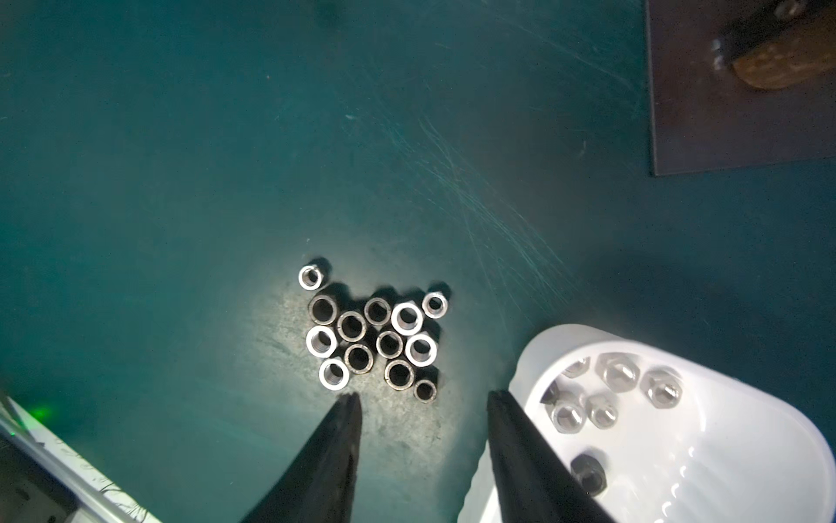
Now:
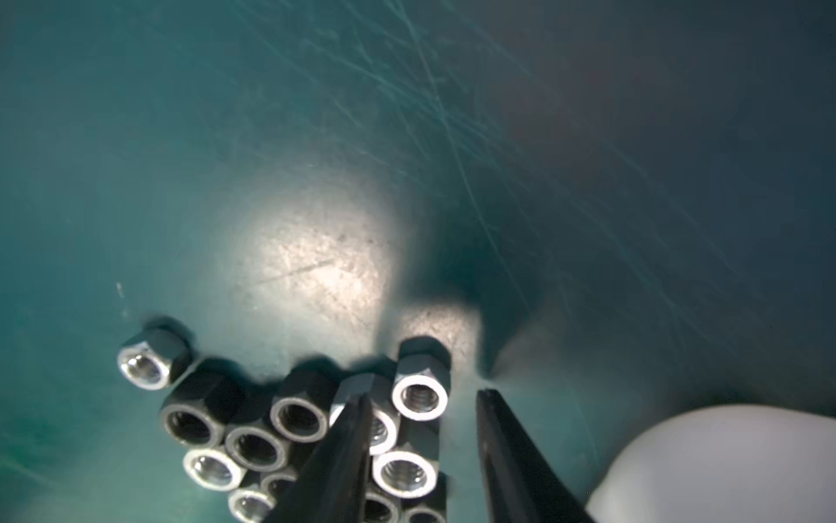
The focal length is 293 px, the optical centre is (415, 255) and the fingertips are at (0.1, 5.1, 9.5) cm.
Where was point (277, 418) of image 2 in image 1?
[368, 307]
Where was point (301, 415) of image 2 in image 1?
[378, 309]
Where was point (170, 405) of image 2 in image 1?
[317, 296]
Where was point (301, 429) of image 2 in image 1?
[376, 317]
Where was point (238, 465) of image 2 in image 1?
[337, 338]
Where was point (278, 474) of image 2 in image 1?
[357, 344]
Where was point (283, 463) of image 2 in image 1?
[363, 336]
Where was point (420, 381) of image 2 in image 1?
[436, 296]
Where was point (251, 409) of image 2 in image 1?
[352, 308]
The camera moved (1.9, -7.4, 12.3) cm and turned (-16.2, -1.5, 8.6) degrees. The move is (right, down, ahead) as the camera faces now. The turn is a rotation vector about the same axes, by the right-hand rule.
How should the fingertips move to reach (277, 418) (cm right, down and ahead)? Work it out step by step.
Match in image 1: (368, 307)
Lens distortion: small
Corrected for the turn = (368, 307) rotated by (16.2, 1.5, -8.6) degrees = (378, 230)
Disparity in y = 230 − 418 = -188 px
Pixels from centre = 230 − 255 = -25 px
Depth = (focal length × move down − pixels from centre × move ahead) ÷ disparity = (293 × (-7.4) − (-25) × 12.3) ÷ (-188) = (-2168.2 − (-307.5)) ÷ (-188) = -1860.7 ÷ (-188) = 9.9 cm
Right of the camera ≈ -4.7 cm
Down from the camera ≈ 5.1 cm
Offset = (right, down, depth) − fingertips = (-4.7, 5.1, 9.9) − (0.1, 5.1, 9.5) = (-4.8, 0.0, 0.4) cm
Would the fingertips close on that exact spot? maybe
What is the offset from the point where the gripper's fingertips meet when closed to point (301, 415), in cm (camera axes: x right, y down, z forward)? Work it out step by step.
Match in image 1: (378, 309)
Lens distortion: small
Corrected for the turn = (378, 309) rotated by (16.2, 1.5, -8.6) degrees = (388, 230)
Disparity in y = 230 − 415 = -185 px
Pixels from centre = 230 − 255 = -25 px
Depth = (focal length × move down − pixels from centre × move ahead) ÷ disparity = (293 × (-7.4) − (-25) × 12.3) ÷ (-185) = (-2168.2 − (-307.5)) ÷ (-185) = -1860.7 ÷ (-185) = 10.1 cm
Right of the camera ≈ -4.0 cm
Down from the camera ≈ 5.1 cm
Offset = (right, down, depth) − fingertips = (-4.0, 5.1, 10.1) − (0.1, 5.1, 9.5) = (-4.1, 0.0, 0.6) cm
Would the fingertips close on that exact spot? maybe
